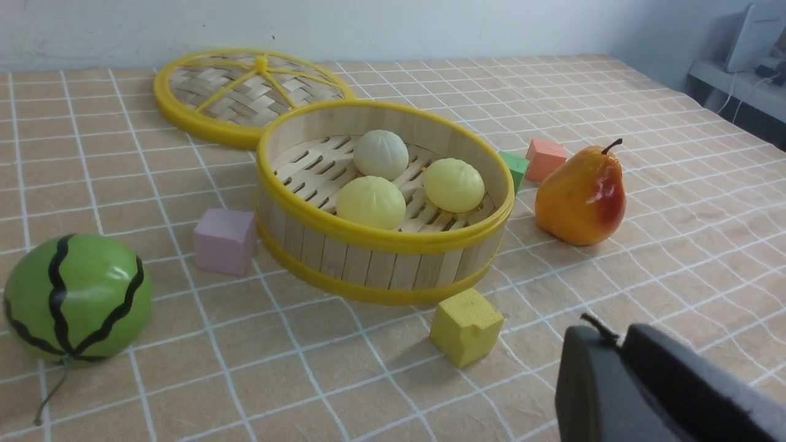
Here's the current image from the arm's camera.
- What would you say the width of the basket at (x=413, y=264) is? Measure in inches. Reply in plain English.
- Best guess: 7.5 inches.
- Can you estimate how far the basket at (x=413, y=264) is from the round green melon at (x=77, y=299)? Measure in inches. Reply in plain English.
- ~8.4 inches
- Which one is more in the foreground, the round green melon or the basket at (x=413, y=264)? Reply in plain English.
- The round green melon is the nearer one.
